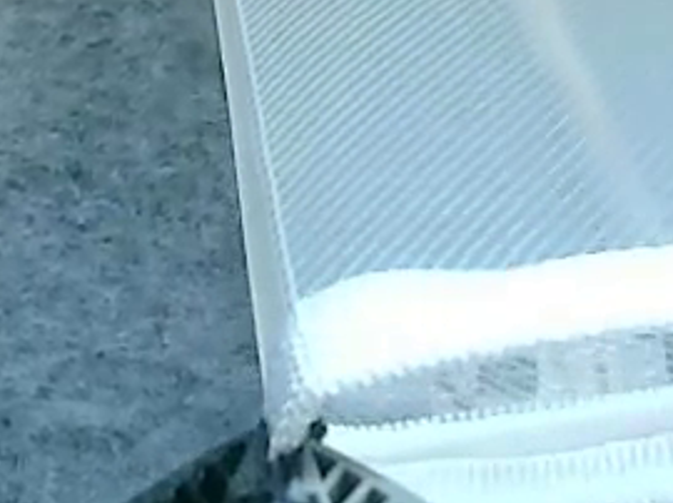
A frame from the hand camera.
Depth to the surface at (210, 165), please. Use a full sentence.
The surface at (210, 165) appears at a camera distance of 27.0 centimeters.
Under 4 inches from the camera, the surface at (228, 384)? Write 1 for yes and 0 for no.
0
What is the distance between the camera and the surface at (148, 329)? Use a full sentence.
The surface at (148, 329) lies at roughly 24.5 centimeters from the camera.
